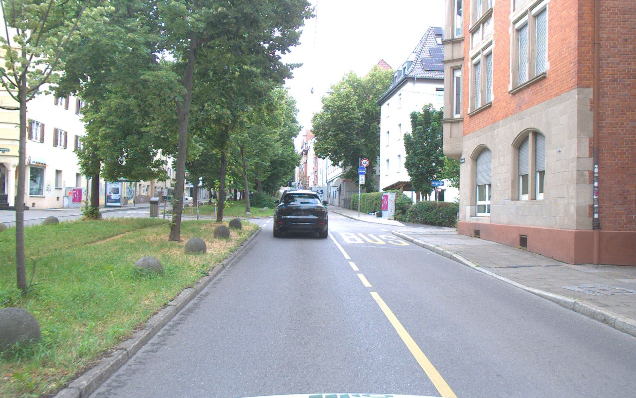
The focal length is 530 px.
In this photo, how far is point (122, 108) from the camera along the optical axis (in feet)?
61.1

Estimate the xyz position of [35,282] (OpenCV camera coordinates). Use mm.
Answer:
(-3584, 1025, 6662)

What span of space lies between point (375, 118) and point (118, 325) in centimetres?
5759

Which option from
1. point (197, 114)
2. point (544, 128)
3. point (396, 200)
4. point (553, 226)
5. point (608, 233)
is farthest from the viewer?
point (396, 200)

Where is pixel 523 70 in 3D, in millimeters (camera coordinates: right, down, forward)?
(6304, -3759, 16809)

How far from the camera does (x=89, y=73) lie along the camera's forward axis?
12.7 m

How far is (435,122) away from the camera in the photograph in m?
36.2

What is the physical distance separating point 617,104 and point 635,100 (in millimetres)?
445

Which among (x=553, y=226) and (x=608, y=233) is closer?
(x=608, y=233)

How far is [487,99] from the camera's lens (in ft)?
65.3

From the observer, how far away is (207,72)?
661 inches

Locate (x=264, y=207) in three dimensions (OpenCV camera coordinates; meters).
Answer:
(-4.81, 0.90, 44.00)

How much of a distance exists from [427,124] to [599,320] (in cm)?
3106

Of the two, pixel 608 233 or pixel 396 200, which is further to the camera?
pixel 396 200

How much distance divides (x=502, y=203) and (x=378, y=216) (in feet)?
71.6

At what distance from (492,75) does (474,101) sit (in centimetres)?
182

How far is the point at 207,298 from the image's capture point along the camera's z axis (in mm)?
7995

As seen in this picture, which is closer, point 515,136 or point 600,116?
point 600,116

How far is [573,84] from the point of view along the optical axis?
13330 millimetres

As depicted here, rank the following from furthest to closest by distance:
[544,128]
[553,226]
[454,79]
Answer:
1. [454,79]
2. [544,128]
3. [553,226]

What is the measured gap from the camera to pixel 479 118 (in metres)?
20.2

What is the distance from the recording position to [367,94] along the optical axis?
2532 inches

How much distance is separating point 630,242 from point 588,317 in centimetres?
654
